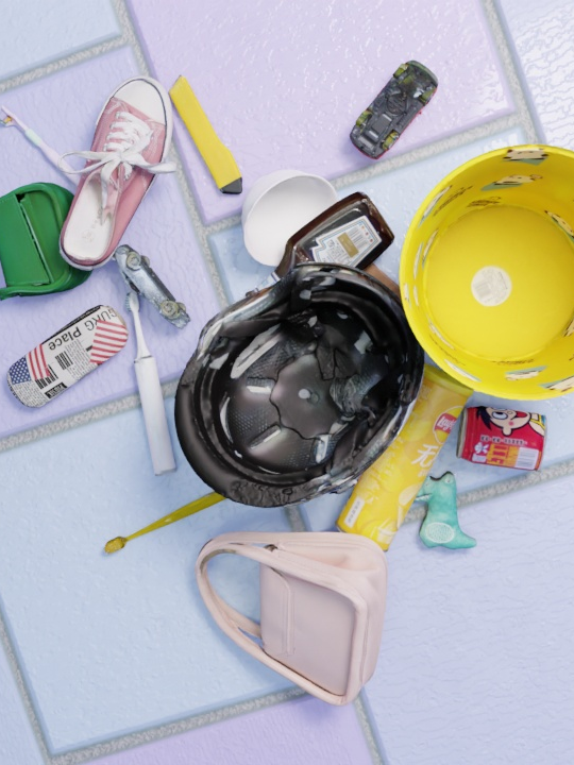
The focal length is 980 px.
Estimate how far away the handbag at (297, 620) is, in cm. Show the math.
Edge pixels: (195, 577), (387, 577)
True size across the line of sight: about 22.0 cm
Size in the image = 387 - 195 = 192 px
Distance from the camera = focal length * true size / size in the image = 980 * 22.0 / 192 = 112.3 cm
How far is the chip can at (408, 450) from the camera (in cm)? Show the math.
Edge pixels: (448, 375), (359, 535)
True size across the line of sight: about 20.7 cm
Size in the image = sqrt((448 - 359)^2 + (535 - 375)^2) = 183 px
Distance from the camera = focal length * true size / size in the image = 980 * 20.7 / 183 = 110.9 cm
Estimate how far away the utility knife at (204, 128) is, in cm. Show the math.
Edge pixels: (174, 83), (238, 194)
True size across the line of sight: about 15.0 cm
Size in the image = sqrt((238 - 174)^2 + (194 - 83)^2) = 128 px
Distance from the camera = focal length * true size / size in the image = 980 * 15.0 / 128 = 114.8 cm
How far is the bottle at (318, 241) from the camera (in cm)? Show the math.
Edge pixels: (250, 292), (396, 292)
True size across the line of sight: about 16.3 cm
Size in the image = 396 - 250 = 146 px
Distance from the camera = focal length * true size / size in the image = 980 * 16.3 / 146 = 109.4 cm
